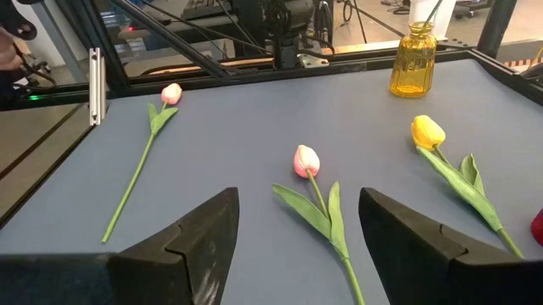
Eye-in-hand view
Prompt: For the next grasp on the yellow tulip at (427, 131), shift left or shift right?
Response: right

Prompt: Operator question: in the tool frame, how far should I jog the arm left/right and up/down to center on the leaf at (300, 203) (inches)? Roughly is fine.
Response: 1 in right, then 4 in down

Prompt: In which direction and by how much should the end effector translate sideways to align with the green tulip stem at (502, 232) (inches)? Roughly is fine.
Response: 8 in right

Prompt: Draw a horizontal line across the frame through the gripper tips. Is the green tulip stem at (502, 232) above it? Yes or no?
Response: no

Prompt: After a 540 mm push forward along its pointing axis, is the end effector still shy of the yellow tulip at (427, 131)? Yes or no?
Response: no

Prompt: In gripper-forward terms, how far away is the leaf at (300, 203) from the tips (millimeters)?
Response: 150 mm

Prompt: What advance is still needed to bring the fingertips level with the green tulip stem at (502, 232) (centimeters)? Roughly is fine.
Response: 11 cm

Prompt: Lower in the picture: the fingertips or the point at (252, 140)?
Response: the fingertips

